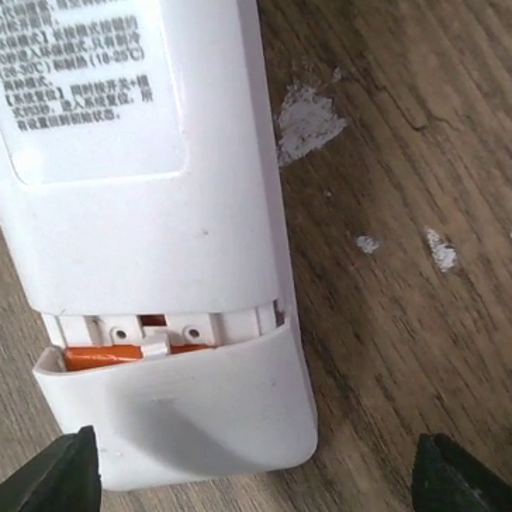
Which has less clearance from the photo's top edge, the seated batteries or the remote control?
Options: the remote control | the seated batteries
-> the remote control
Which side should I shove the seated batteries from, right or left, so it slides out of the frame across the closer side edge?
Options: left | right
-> right
